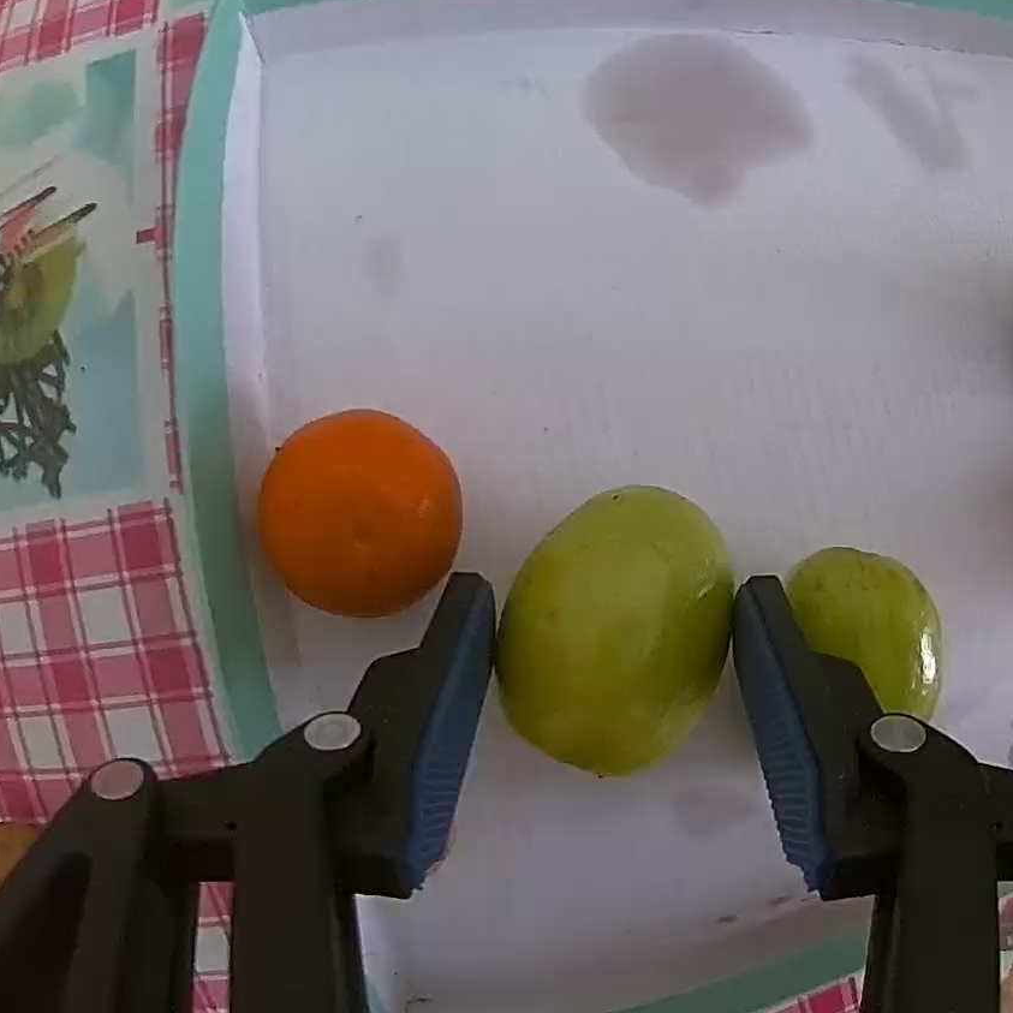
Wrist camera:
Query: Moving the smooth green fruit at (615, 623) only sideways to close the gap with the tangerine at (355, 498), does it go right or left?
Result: Left.
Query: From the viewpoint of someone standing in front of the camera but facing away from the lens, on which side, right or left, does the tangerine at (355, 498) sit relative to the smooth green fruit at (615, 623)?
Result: Left.
